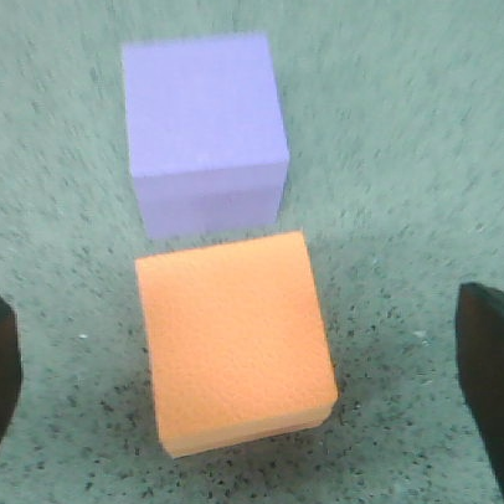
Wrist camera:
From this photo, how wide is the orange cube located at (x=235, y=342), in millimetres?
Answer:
53 mm.
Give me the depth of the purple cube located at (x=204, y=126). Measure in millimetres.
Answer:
217 mm.
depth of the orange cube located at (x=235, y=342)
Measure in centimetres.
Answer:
18.3 cm.
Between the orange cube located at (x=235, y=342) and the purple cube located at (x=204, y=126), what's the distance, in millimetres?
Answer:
77 mm.
